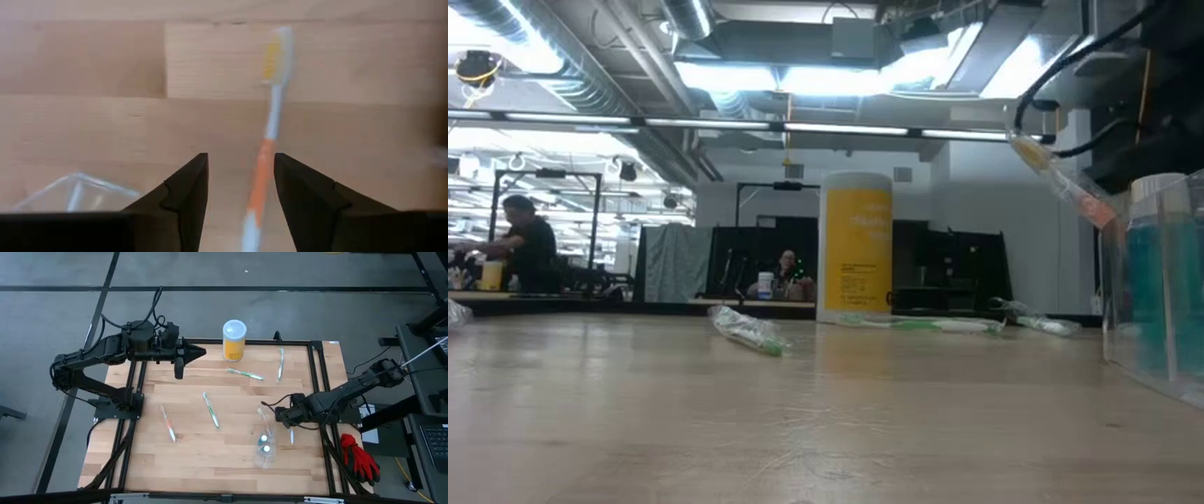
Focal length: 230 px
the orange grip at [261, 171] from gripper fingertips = 47 millimetres.
